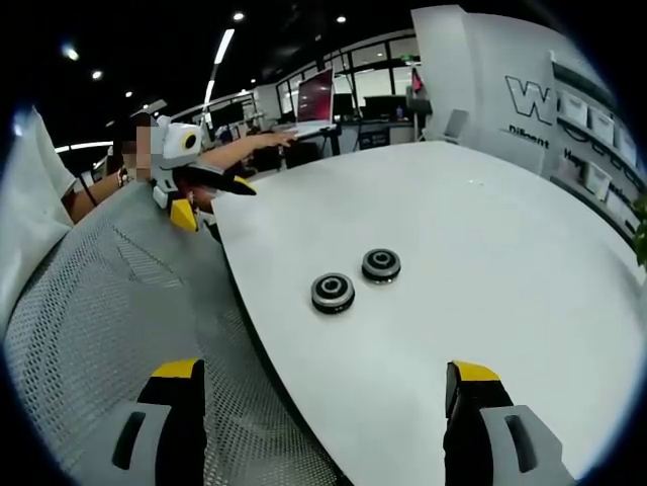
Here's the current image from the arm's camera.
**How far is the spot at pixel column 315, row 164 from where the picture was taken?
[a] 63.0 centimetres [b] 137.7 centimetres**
a

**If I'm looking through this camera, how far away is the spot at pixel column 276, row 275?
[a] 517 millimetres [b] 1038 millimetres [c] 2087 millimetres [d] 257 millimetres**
d

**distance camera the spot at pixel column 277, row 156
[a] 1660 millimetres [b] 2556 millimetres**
b

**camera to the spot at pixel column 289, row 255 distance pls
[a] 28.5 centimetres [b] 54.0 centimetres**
a

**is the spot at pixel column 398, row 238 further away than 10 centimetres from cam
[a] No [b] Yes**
b

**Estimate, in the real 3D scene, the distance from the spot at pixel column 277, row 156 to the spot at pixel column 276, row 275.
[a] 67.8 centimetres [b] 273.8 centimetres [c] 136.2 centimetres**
b

